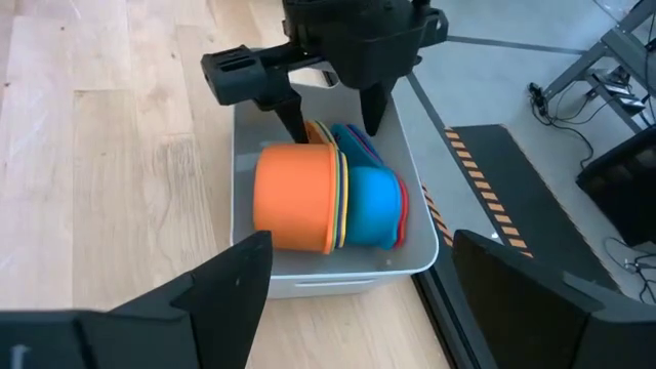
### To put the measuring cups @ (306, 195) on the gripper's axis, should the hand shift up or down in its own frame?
Down

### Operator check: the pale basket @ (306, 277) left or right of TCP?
Left

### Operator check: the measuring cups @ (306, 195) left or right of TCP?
Left

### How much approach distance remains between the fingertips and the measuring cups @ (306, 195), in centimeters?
11.5 centimeters

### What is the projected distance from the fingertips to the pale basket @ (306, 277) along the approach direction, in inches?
2.8 inches

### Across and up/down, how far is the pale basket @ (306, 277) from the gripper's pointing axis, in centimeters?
2.4 centimeters to the left, then 6.5 centimeters down

